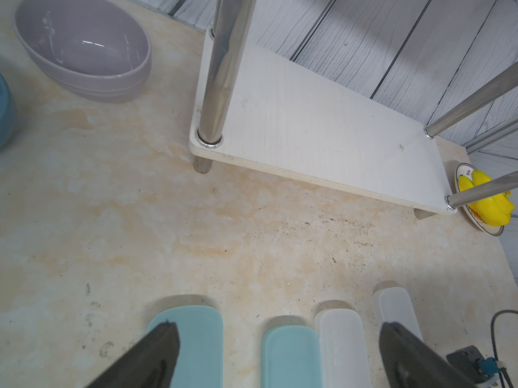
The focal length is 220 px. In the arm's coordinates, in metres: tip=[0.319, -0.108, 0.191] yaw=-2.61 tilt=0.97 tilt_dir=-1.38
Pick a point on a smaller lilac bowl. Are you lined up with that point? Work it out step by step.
Smaller lilac bowl: at (84, 41)
Spot straight below the gripper: (206, 317)
Gap right in the picture: about -0.176 m
Gap up in the picture: about 0.281 m
Picture right, in the arm's axes = (cos(yaw), sin(yaw)) = (cos(-2.61), sin(-2.61)) = (-0.862, -0.507)
Picture up, in the arm's axes = (-sin(yaw), cos(yaw)) = (0.507, -0.862)
Move = gap right * picture right + gap up * picture up = -0.176 * (-0.862, -0.507) + 0.281 * (0.507, -0.862) = (0.294, -0.153) m
Target = tip + move = (0.319, -0.108) + (0.294, -0.153) = (0.613, -0.261) m
Distance to move = sqrt(0.294^2 + (-0.153)^2) = 0.331 m
Lined up (within 0.02 m)? 0.331 >= 0.02, so no
